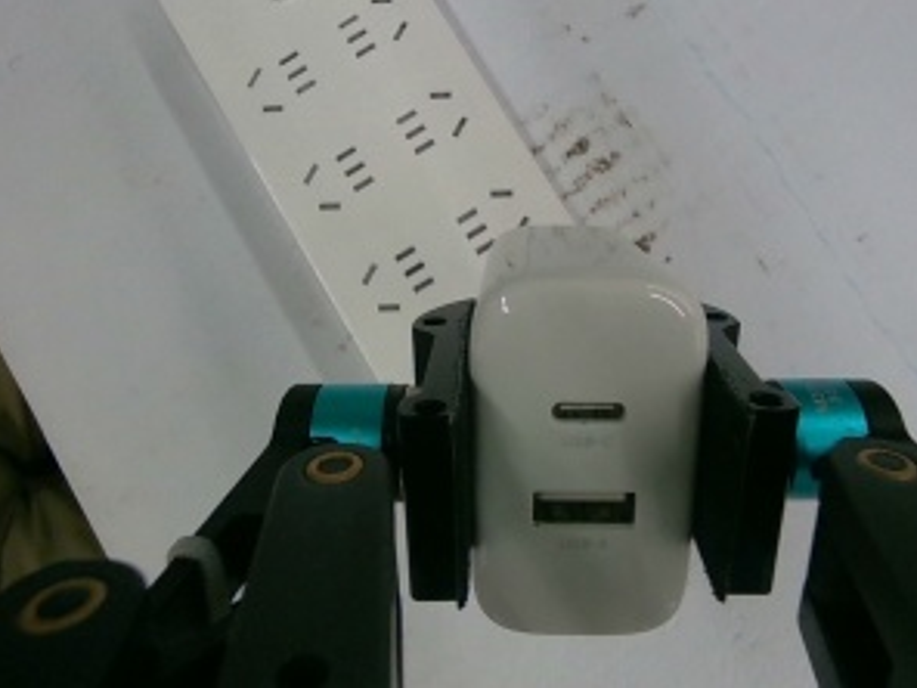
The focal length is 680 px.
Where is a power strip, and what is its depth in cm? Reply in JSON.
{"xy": [401, 172], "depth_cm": 23.7}
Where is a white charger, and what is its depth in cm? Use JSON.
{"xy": [587, 323], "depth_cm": 8.3}
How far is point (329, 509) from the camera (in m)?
0.06
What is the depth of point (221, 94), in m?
0.24
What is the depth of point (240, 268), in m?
0.27
